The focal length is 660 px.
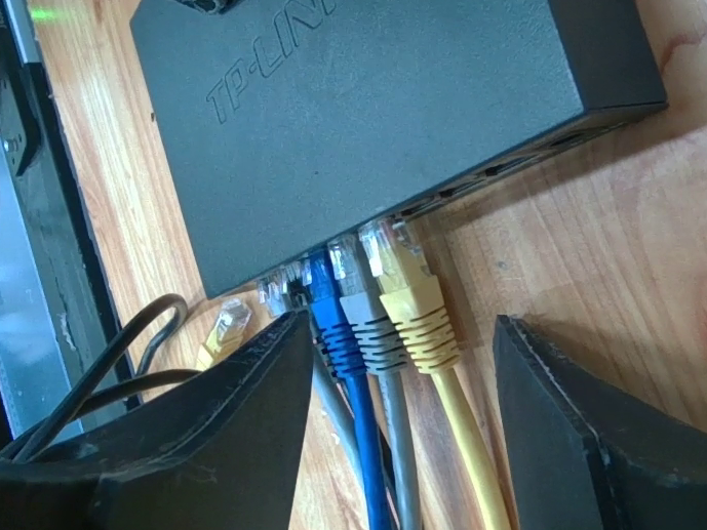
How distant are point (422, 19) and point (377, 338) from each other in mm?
80

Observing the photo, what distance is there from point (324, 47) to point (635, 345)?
0.293 ft

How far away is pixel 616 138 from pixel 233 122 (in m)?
0.106

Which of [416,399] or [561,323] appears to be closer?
[561,323]

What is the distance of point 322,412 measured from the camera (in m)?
0.230

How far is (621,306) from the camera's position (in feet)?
0.409

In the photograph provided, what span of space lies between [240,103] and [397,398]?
8.8 centimetres

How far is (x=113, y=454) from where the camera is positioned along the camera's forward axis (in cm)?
7.5

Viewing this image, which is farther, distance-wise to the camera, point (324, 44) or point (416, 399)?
point (416, 399)

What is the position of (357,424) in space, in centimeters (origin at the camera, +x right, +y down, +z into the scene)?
(0.2, 4.3, 17.8)

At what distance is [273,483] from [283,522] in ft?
0.043

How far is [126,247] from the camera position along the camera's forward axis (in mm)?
368

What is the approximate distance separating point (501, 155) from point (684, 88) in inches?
1.29

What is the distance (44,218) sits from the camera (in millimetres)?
494

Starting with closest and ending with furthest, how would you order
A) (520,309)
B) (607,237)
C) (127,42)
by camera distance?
(607,237) < (520,309) < (127,42)

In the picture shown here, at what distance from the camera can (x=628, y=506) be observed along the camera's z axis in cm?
6.2

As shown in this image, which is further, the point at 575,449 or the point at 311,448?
the point at 311,448

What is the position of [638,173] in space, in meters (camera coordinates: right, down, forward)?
(0.052, -0.017, 0.116)

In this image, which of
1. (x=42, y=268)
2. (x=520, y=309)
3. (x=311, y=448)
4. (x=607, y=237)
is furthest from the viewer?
(x=42, y=268)

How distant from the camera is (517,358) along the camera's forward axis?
0.406 ft

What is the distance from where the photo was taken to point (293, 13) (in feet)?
0.493

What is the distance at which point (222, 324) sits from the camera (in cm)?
27.8

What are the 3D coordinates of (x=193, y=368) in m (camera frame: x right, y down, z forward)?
(-0.075, 0.049, 0.323)
